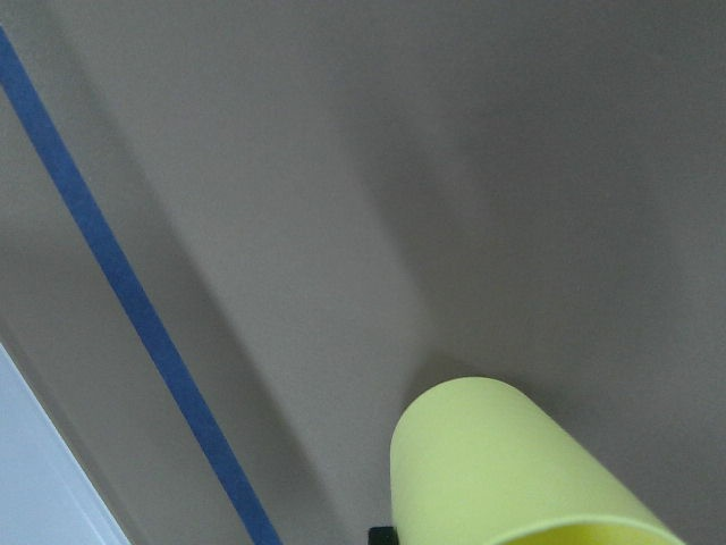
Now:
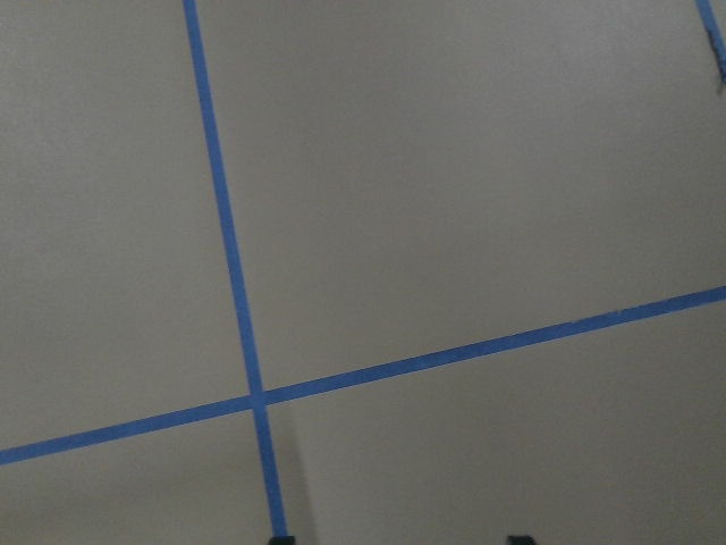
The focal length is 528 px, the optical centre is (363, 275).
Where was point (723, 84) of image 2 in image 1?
out of view
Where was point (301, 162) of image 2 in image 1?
out of view
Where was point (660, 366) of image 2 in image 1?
out of view
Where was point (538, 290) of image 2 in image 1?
out of view
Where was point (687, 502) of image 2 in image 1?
out of view
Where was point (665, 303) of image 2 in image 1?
out of view
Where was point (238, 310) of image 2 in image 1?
out of view
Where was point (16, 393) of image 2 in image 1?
out of view
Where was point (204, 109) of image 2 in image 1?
out of view
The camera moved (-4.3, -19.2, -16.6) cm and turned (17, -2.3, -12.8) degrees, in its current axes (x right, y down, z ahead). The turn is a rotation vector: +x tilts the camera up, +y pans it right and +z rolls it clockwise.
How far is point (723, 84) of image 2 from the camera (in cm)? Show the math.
In image 1: out of view, so can't triangulate
Estimated depth ≈ 40.8 cm
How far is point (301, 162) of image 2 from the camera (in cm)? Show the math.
In image 1: out of view, so can't triangulate
Estimated depth ≈ 40.6 cm
